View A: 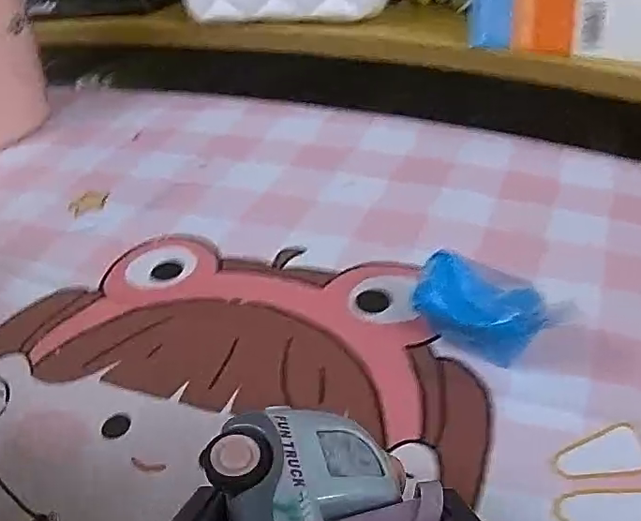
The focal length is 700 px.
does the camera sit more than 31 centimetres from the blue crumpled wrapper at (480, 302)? no
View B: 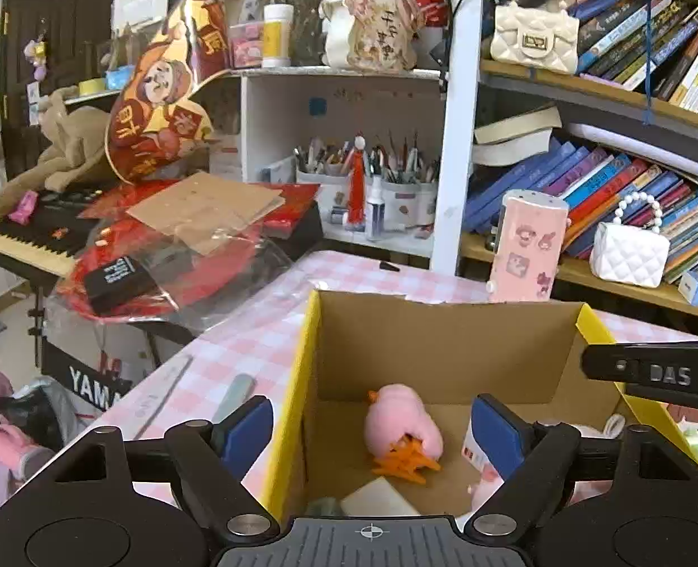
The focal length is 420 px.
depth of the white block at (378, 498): approximately 25.5 centimetres
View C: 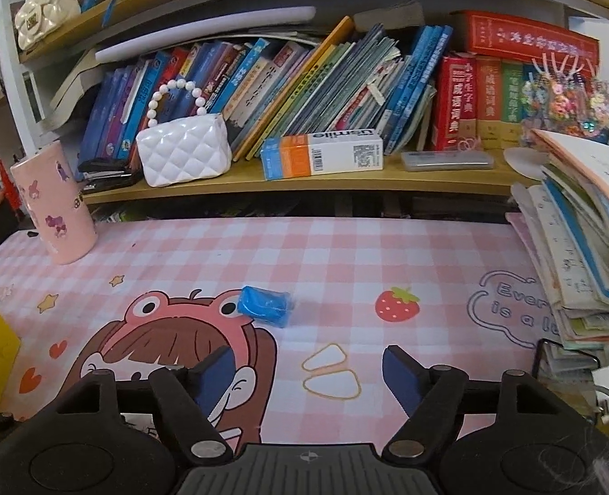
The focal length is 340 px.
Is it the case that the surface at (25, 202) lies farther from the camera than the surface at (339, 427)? yes
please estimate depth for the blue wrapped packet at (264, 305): approximately 25.5 centimetres
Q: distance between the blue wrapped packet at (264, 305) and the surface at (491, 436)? approximately 21.4 centimetres
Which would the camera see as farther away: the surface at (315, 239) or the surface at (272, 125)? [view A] the surface at (272, 125)
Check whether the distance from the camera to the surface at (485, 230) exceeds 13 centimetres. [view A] yes
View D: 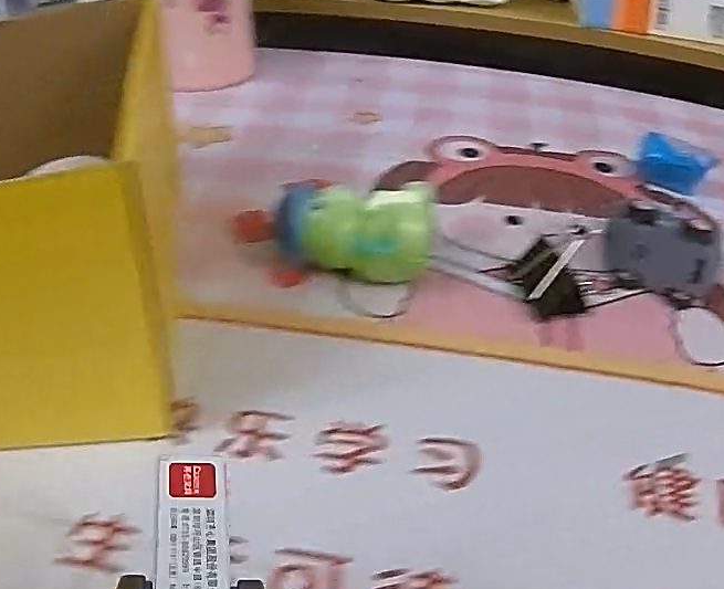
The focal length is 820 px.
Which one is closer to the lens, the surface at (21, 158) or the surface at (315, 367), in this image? the surface at (315, 367)
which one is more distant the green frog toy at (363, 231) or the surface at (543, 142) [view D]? the surface at (543, 142)
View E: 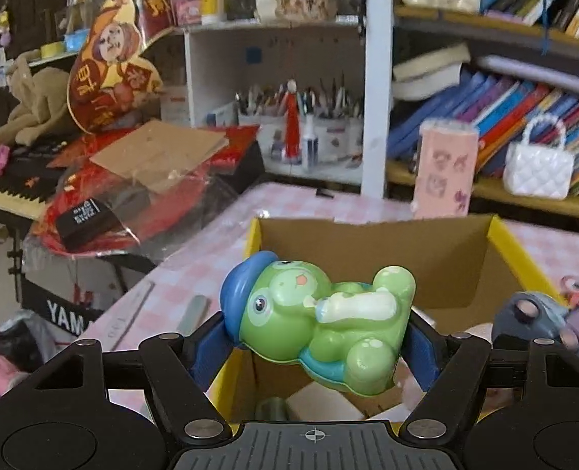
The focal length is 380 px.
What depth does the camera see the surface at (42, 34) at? approximately 118.2 centimetres
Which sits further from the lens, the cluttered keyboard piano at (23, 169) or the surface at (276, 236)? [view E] the cluttered keyboard piano at (23, 169)
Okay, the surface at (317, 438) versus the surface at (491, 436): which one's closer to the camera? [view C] the surface at (491, 436)
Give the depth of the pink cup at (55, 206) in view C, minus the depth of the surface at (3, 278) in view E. -129.1 centimetres
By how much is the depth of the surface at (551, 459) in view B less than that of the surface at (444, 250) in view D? 34.9 centimetres
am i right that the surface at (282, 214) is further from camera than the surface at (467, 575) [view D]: yes
